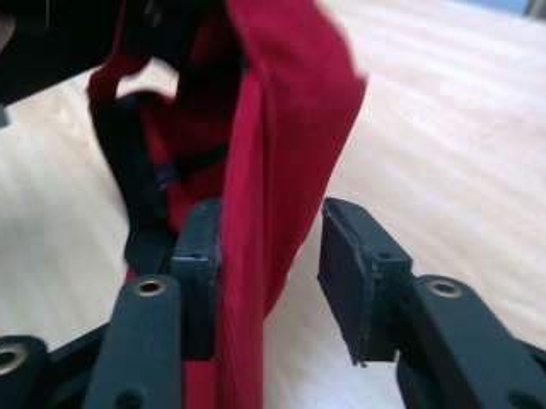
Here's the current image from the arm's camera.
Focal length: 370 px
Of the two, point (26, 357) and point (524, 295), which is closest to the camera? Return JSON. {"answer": "point (26, 357)"}
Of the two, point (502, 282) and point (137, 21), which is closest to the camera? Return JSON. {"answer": "point (137, 21)"}
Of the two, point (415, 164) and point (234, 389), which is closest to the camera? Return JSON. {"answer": "point (234, 389)"}
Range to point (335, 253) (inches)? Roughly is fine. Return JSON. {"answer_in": 4}
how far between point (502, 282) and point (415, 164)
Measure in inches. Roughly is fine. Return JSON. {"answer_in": 4}
